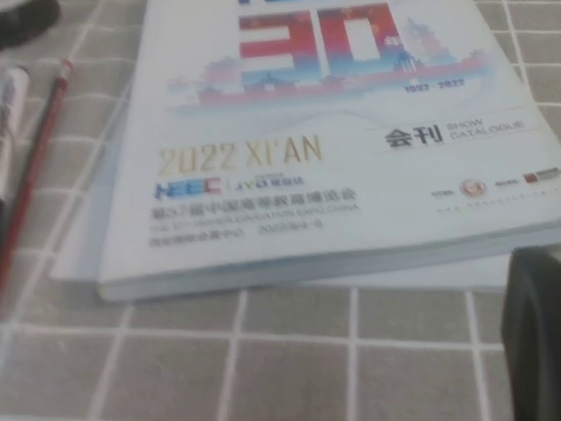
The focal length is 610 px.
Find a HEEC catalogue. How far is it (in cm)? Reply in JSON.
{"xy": [337, 104], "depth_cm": 33.0}
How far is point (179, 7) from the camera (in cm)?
40.9
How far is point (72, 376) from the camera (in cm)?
24.3
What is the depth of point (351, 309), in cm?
25.8
